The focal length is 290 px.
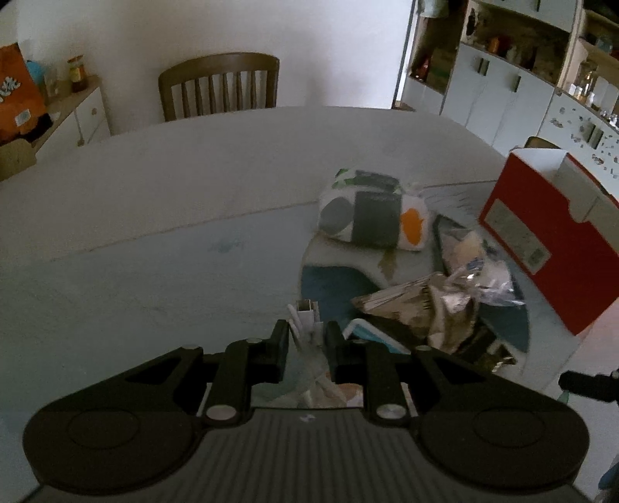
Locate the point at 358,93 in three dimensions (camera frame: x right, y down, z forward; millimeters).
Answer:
(217, -724, 1135)

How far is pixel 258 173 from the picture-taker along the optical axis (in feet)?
1.182

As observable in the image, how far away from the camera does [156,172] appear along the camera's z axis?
326 millimetres

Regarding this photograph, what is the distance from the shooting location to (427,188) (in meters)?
0.389

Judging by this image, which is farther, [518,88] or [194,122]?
[518,88]

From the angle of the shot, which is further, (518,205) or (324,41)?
(324,41)

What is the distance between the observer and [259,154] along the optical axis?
39.1cm

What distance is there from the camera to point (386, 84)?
1.124 m

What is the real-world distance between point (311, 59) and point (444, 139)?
0.744m

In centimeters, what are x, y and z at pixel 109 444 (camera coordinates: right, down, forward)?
(-4.2, 4.0, 3.9)

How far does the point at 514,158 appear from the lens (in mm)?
254

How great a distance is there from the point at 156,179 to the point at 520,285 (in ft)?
1.507

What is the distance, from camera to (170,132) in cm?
41.2

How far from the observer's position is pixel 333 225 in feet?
0.882

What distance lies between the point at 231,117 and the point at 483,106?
7.873ft

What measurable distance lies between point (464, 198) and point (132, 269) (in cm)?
43.5

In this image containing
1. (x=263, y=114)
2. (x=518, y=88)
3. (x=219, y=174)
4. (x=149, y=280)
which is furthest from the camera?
(x=518, y=88)

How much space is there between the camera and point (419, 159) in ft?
1.474

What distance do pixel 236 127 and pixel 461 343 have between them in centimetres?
45.3

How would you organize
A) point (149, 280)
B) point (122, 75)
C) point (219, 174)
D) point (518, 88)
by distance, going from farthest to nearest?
1. point (518, 88)
2. point (122, 75)
3. point (219, 174)
4. point (149, 280)

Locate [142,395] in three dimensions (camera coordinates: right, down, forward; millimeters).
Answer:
(-43, 36, 58)

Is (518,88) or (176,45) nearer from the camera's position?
(176,45)

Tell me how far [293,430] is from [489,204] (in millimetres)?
359
